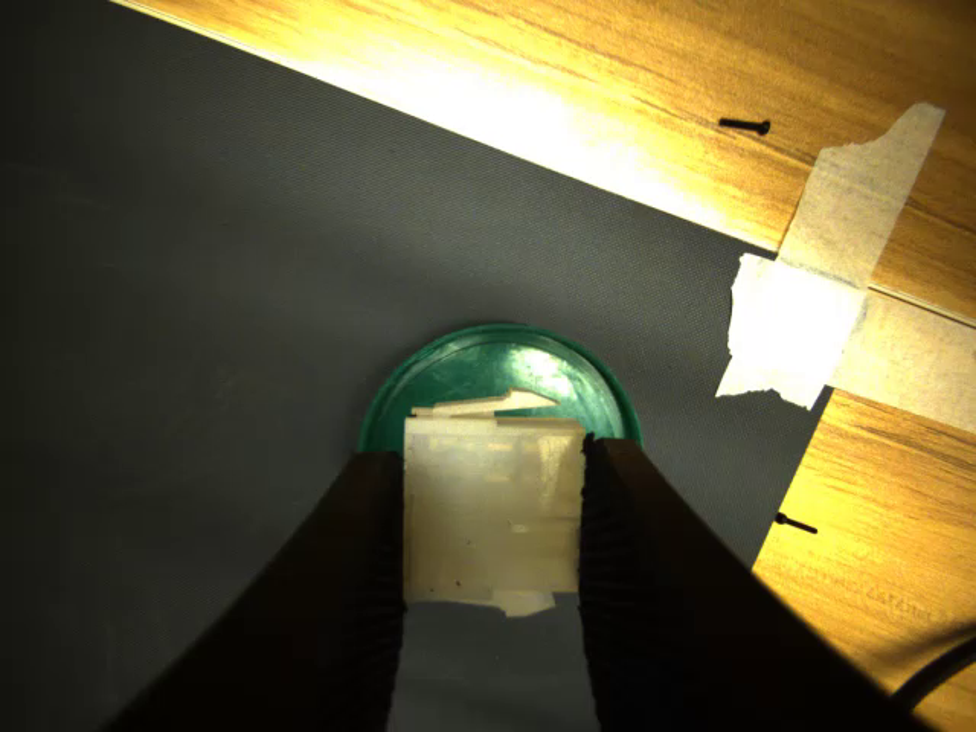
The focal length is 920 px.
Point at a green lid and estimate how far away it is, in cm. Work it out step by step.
Pixel: (485, 359)
Opposite edges: (379, 391), (617, 382)
Apparent span = sqrt((617 - 379)**2 + (391 - 382)**2) = 238 px
Actual span ~ 6.0 cm
Distance = focal length * actual span / apparent span = 920 * 6.0 / 238 = 23.2 cm
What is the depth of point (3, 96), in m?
0.230
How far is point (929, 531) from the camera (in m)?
0.261
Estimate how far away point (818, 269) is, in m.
0.247
